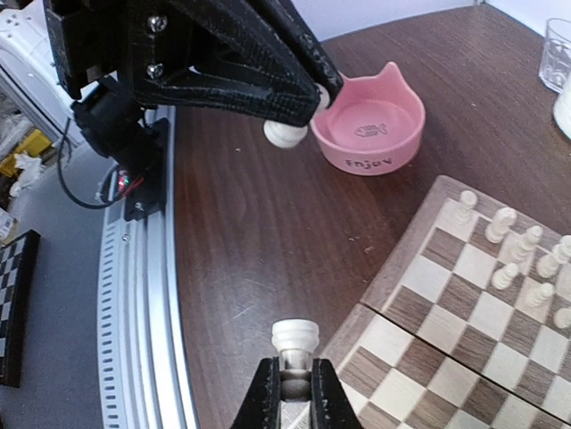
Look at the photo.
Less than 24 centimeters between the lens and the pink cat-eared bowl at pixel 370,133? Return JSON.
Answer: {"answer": false}
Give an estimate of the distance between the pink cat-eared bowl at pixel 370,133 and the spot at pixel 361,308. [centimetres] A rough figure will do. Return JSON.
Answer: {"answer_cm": 20}
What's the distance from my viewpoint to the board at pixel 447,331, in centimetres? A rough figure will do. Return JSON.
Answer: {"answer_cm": 19}
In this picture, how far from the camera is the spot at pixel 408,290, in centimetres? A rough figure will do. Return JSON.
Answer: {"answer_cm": 22}
